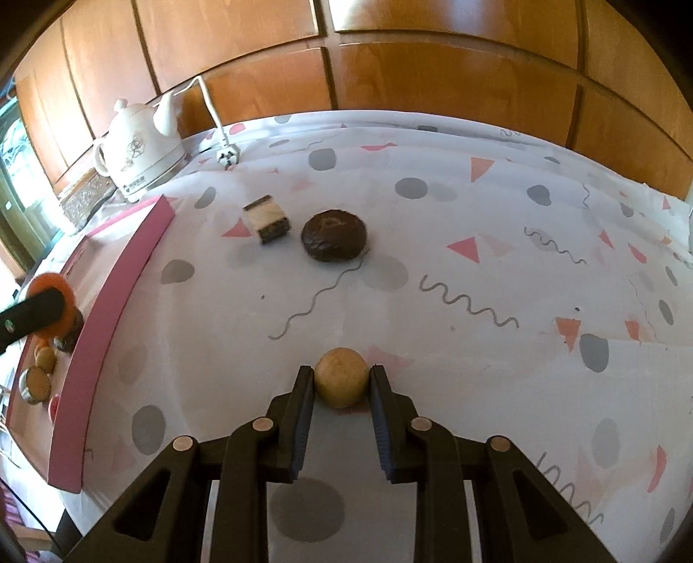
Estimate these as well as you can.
1. Report the depth value at the patterned tablecloth at [432, 260].
17.0cm
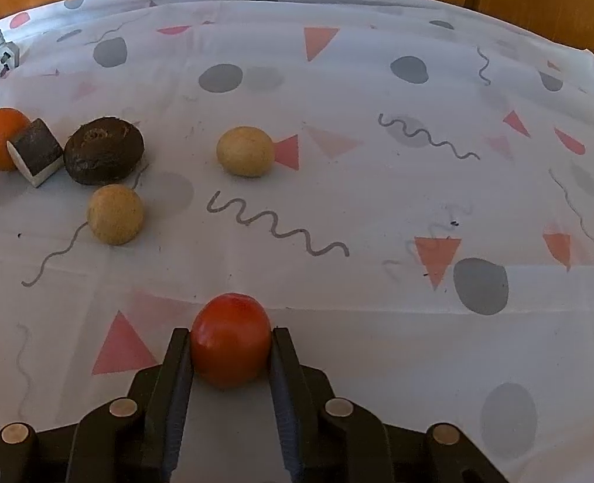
2. Report the depth value at the red tomato at [232, 338].
10.5cm
